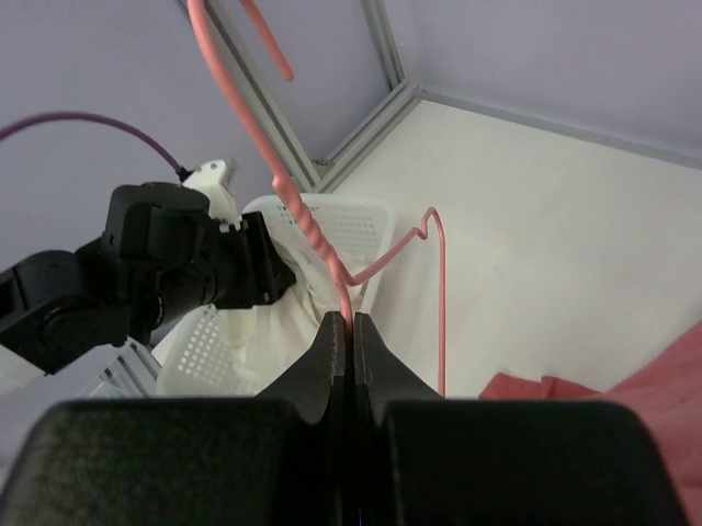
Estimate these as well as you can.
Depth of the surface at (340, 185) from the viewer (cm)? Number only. 80.7
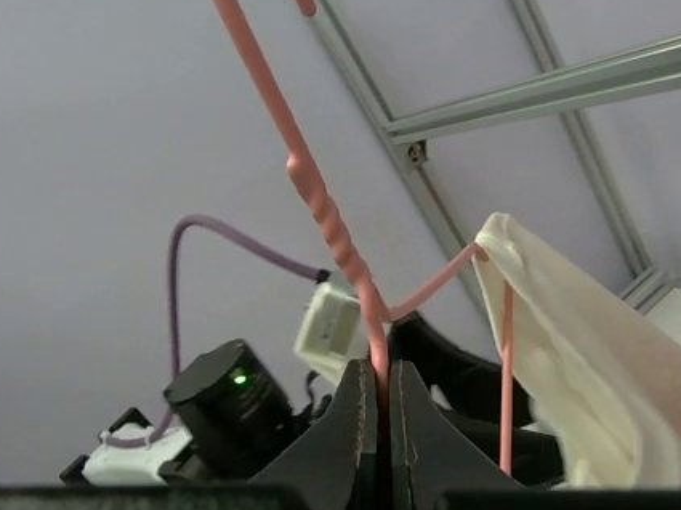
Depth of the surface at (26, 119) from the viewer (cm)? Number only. 73.4
